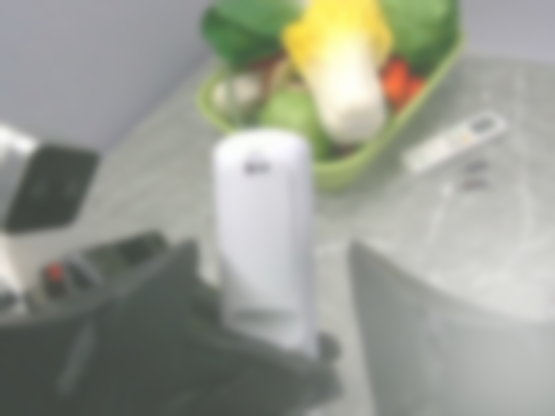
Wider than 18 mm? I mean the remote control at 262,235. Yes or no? Yes.
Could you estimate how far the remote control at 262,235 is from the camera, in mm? About 146 mm from the camera.
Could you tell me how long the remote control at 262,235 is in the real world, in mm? around 93 mm
